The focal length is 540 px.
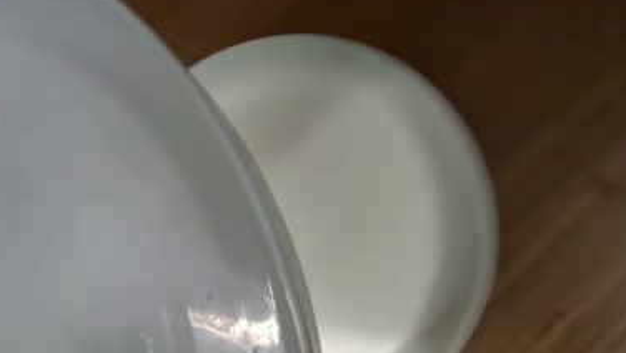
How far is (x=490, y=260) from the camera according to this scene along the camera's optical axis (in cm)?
25.4

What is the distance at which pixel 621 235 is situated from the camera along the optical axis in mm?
246

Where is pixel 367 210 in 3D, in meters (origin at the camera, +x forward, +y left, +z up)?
(0.265, -0.027, -0.017)

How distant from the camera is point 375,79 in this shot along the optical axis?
0.883 ft

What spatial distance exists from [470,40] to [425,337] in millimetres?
146

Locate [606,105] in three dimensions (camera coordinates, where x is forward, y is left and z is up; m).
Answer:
(0.253, -0.139, 0.033)

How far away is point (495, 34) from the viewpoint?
267 millimetres

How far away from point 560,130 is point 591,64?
3.5 centimetres

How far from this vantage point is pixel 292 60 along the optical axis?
28.2 centimetres

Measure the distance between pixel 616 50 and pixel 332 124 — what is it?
0.459 feet

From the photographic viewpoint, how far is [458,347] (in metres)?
0.249

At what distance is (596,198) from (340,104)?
0.130 m

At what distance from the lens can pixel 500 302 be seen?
25.3 centimetres

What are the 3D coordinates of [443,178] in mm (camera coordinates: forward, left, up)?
(260, -63, -1)

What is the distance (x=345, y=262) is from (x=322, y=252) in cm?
1.3

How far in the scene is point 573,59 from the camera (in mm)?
258

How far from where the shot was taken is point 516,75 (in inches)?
10.34

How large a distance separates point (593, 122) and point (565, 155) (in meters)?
0.020

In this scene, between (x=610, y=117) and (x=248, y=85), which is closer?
(x=610, y=117)
